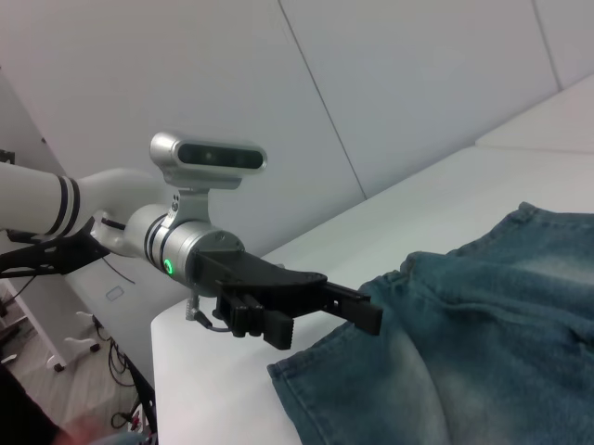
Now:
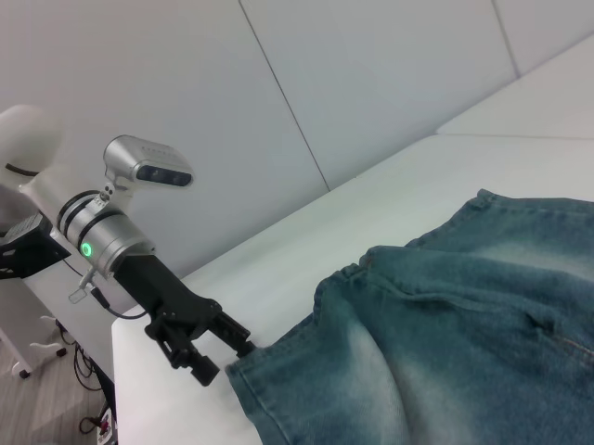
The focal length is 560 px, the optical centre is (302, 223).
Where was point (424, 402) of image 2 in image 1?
[465, 412]
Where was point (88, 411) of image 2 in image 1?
[120, 406]
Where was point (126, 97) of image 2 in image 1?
[174, 104]
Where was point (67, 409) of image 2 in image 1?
[99, 403]
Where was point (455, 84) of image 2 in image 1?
[496, 96]
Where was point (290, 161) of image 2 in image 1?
[328, 169]
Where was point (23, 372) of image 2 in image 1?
[58, 365]
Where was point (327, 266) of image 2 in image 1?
[365, 273]
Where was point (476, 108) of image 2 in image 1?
[517, 120]
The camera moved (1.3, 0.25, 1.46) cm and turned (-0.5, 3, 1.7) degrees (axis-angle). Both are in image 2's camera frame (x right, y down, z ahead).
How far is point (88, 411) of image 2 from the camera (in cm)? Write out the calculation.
Same point in image 1: (120, 406)
Lens distortion: small
With the camera's turn undone = (120, 406) rotated by (0.5, -3, -1.7) degrees = (93, 410)
Parallax in x = 93 - 88 = 5 px, too small to triangulate
Estimated depth ≈ 222.4 cm
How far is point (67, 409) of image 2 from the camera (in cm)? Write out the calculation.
Same point in image 1: (99, 403)
Lens distortion: small
With the camera's turn undone = (99, 403) rotated by (0.5, -3, -1.7) degrees = (71, 408)
Parallax in x = 71 - 67 = 4 px, too small to triangulate
Estimated depth ≈ 233.7 cm
